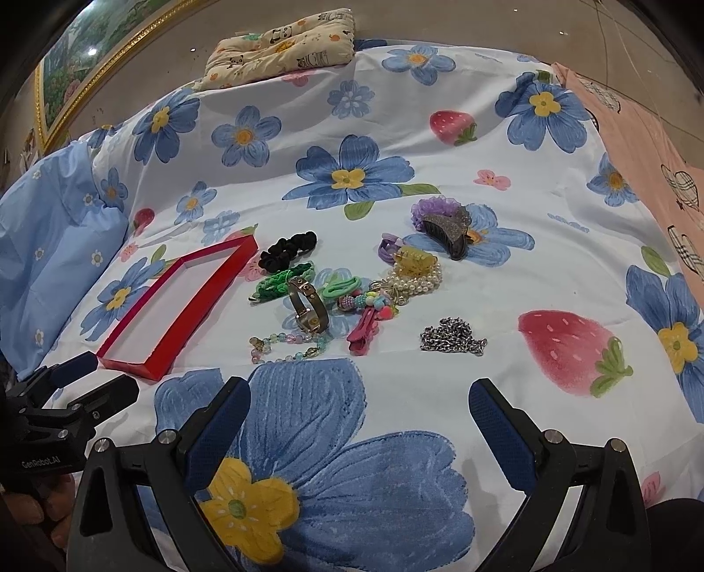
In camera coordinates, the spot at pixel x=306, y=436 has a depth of 167 mm.
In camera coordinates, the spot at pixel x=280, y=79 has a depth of 476 mm.
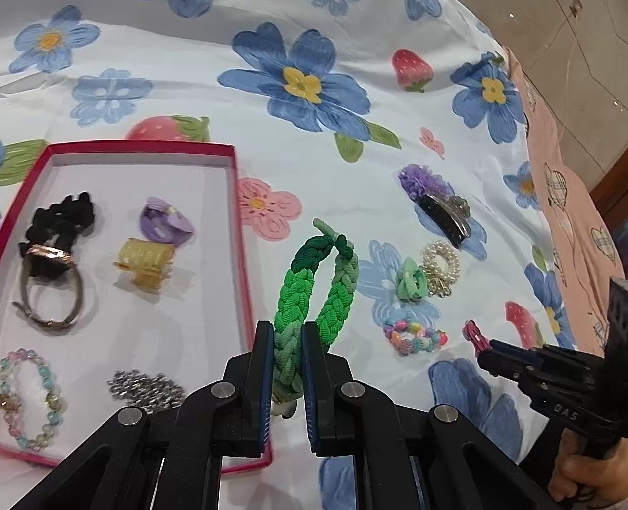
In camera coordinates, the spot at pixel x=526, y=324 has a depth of 374 mm.
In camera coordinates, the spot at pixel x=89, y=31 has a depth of 265 mm.
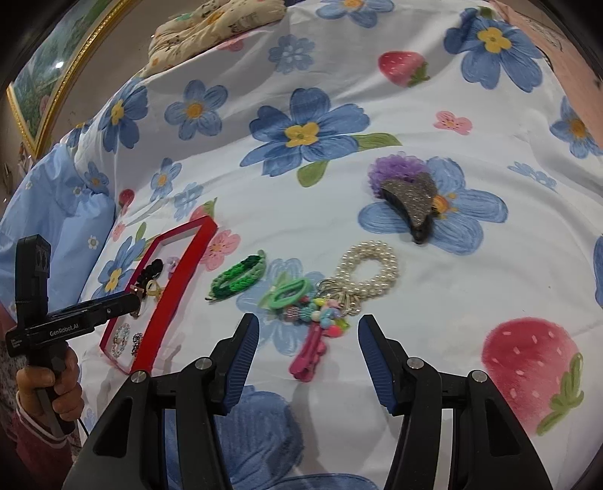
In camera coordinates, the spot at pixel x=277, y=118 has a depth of 473 mm.
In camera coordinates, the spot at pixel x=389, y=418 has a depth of 126 mm.
